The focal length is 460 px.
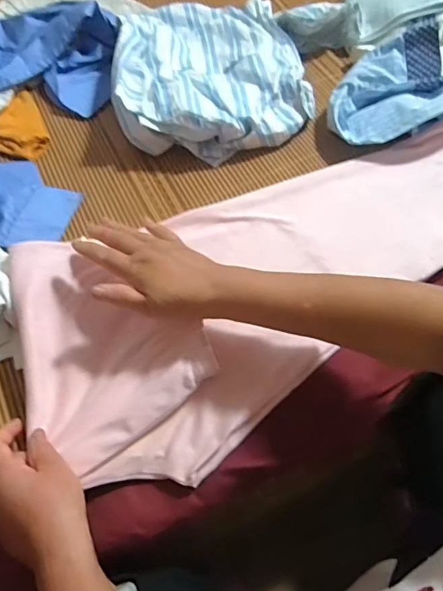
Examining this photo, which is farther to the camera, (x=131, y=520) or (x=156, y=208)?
(x=156, y=208)

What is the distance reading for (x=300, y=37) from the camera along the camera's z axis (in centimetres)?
75.9

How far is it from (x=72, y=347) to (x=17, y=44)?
0.57 m

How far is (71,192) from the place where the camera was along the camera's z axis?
644 mm

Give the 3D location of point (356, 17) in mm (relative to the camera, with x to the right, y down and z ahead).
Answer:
(216, -439, 746)

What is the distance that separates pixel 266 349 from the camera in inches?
19.35

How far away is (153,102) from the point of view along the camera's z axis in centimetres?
63.5

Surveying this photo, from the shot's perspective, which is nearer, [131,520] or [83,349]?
[131,520]

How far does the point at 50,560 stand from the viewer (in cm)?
35.8

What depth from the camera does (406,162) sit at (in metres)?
0.63

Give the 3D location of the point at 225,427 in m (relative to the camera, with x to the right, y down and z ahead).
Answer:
(0.005, 0.134, 0.458)

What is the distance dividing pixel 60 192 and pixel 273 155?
30.1cm

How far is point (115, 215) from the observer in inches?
24.53

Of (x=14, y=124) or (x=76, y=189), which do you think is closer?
(x=76, y=189)

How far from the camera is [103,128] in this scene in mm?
720

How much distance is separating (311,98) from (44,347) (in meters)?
0.49

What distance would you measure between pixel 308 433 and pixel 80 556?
0.41 m

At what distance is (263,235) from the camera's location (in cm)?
58.0

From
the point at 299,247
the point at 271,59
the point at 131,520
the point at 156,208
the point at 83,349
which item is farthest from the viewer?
the point at 271,59

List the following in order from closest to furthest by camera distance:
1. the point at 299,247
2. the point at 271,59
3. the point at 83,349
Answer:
the point at 83,349 < the point at 299,247 < the point at 271,59

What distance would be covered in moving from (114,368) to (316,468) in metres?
0.37

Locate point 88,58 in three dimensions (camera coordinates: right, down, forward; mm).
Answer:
(-214, -384, 780)

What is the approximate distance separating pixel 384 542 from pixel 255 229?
466 mm
